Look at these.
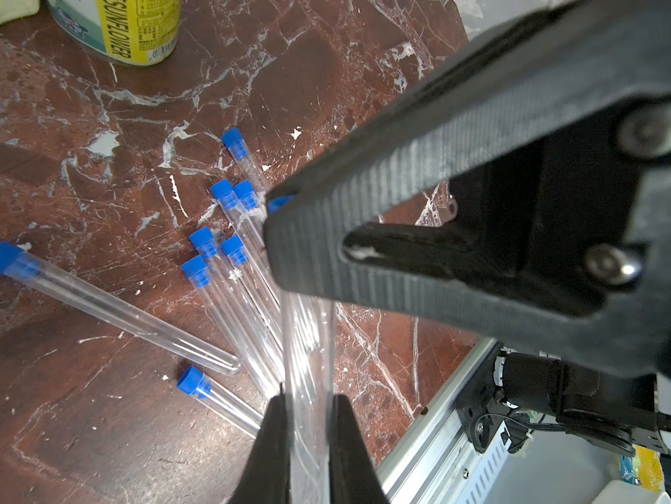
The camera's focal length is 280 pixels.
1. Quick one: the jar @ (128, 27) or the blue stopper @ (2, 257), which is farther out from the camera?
jar
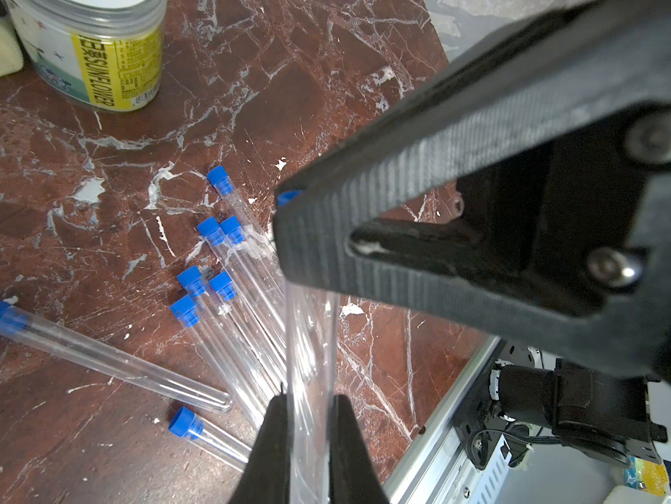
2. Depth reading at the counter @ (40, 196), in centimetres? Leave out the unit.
16.9
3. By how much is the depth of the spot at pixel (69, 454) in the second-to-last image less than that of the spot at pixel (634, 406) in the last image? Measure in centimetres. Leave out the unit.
12.9
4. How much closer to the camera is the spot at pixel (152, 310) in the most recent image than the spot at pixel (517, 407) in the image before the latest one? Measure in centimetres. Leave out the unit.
20.9
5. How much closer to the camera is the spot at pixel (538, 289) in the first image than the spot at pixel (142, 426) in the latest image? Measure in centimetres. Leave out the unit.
11.4
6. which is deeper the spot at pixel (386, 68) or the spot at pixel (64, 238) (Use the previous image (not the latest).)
spot at pixel (386, 68)
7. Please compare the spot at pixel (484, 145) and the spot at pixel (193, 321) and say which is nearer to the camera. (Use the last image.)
spot at pixel (484, 145)
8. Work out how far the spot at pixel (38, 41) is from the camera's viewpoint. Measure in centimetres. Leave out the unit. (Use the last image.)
14.5
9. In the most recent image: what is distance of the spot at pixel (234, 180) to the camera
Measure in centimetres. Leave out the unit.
24.8
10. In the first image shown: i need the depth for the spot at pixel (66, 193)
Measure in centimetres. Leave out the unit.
16.7
